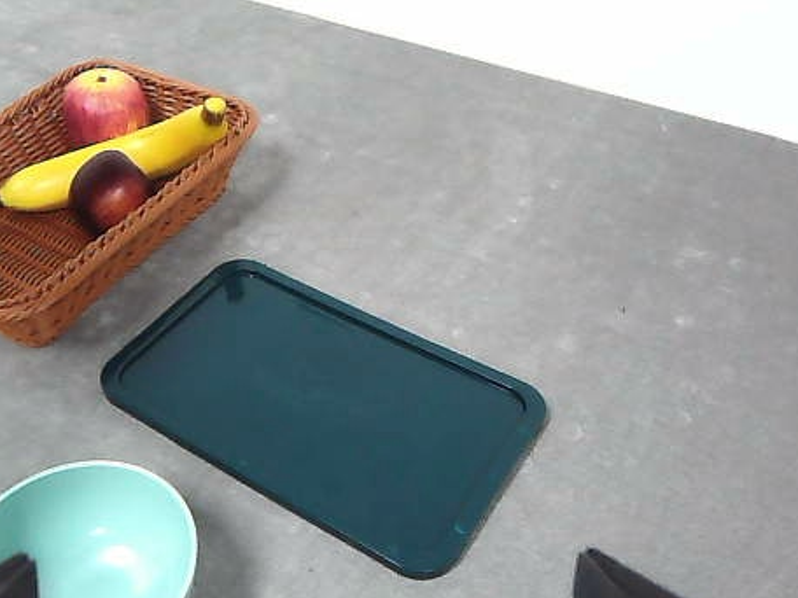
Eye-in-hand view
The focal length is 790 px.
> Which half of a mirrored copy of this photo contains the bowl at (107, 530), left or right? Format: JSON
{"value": "right"}
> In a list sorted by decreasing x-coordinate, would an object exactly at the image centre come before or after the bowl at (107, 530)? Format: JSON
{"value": "before"}
